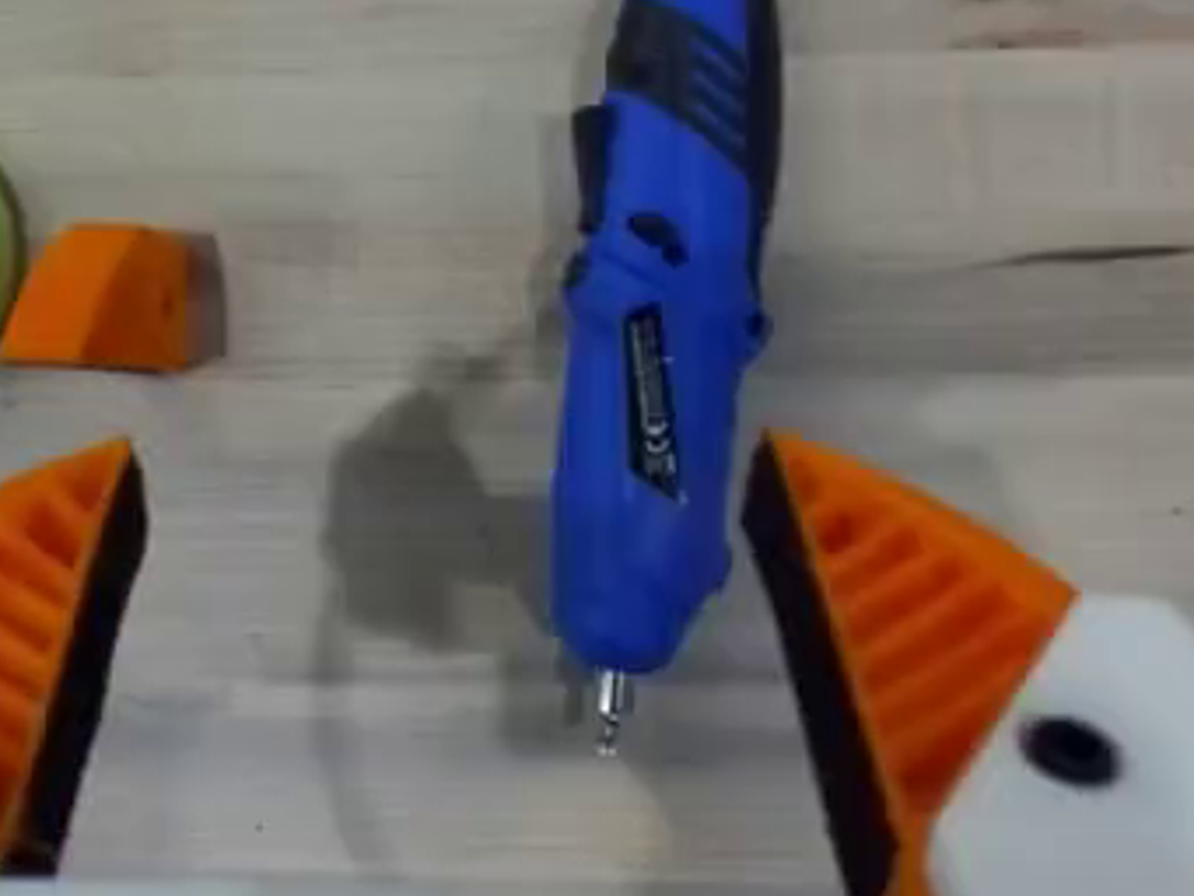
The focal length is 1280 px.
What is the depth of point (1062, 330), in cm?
35.8
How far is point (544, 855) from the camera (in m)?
0.373
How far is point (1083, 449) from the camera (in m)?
0.358
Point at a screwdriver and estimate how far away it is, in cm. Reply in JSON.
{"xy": [677, 141], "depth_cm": 33.0}
